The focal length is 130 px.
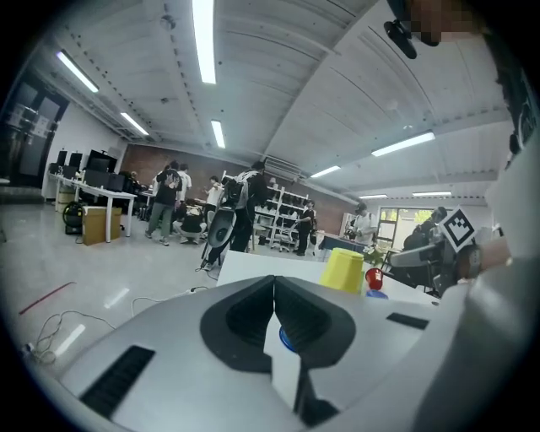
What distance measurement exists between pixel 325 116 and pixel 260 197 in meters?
1.945

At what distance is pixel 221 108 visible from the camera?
2.083 m

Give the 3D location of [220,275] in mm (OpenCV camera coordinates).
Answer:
(-139, 163, 311)

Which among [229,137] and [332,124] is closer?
[332,124]

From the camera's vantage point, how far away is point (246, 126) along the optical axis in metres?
2.641

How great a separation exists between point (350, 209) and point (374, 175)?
1.992 meters

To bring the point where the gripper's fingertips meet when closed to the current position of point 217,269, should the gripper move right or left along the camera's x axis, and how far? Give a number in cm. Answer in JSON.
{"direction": "left", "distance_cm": 82.4}

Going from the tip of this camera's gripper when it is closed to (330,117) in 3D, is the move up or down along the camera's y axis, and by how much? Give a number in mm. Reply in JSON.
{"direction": "up", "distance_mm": 1811}

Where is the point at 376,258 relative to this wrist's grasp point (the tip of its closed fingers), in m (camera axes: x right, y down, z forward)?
(0.457, 0.140, 0.349)

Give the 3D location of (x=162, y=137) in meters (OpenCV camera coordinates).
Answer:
(-3.972, -2.804, 3.340)

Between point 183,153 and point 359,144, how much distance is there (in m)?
5.338

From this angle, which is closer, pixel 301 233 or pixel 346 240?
pixel 346 240

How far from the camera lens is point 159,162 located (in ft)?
11.385

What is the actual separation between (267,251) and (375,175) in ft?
13.154

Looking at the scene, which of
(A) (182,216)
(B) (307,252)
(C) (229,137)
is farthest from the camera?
(B) (307,252)

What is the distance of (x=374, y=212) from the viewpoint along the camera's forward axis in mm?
4503

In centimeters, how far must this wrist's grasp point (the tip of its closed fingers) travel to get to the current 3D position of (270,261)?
41.4

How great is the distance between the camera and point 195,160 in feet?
12.876

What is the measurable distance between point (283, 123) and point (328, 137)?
1.070 m

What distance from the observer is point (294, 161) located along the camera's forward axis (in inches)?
158.31

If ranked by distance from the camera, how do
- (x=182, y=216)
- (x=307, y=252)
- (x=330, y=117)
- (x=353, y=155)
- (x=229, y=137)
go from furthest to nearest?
(x=307, y=252) → (x=229, y=137) → (x=353, y=155) → (x=182, y=216) → (x=330, y=117)

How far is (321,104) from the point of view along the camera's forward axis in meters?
1.610

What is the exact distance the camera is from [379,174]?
3085 millimetres

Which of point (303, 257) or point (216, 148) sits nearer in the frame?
point (303, 257)

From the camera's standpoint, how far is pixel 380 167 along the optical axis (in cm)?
274.7

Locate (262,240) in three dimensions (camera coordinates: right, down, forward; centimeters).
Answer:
(-28.5, 78.5, 383.4)

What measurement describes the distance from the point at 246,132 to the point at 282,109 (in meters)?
1.272
